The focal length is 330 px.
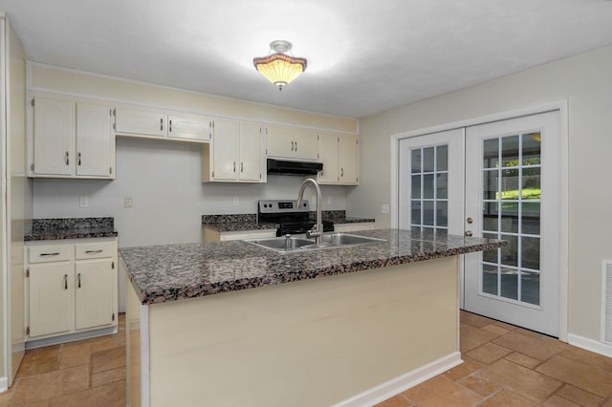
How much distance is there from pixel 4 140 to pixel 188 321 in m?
1.85

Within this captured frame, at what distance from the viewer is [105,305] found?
2.94 meters

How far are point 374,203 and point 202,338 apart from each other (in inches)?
140

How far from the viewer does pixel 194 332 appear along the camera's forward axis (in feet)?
4.44

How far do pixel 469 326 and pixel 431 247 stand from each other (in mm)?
1697

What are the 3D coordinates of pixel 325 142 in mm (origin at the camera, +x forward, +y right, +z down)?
(4551, 267, -828)

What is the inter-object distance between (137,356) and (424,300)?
166 centimetres

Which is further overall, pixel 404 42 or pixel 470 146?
pixel 470 146

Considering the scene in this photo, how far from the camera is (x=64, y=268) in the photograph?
9.10 feet

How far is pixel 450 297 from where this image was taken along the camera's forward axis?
233 centimetres

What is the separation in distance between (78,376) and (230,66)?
8.64 feet

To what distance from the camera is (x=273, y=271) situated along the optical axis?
135cm

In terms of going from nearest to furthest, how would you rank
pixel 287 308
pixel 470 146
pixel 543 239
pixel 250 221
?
1. pixel 287 308
2. pixel 543 239
3. pixel 470 146
4. pixel 250 221

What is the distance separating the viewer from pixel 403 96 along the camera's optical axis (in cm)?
379

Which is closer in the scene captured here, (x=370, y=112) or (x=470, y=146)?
(x=470, y=146)

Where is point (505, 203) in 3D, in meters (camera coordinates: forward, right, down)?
(3.22, 1.92, 0.00)

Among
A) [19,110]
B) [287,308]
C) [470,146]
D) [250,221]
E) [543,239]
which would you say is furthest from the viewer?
[250,221]

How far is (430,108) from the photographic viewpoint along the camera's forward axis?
3.85 meters

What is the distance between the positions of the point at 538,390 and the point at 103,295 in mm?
3358

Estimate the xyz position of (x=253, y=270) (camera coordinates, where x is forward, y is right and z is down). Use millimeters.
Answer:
(1372, -214, 277)

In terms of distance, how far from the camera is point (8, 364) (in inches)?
84.5

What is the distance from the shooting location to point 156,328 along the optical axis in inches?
50.0
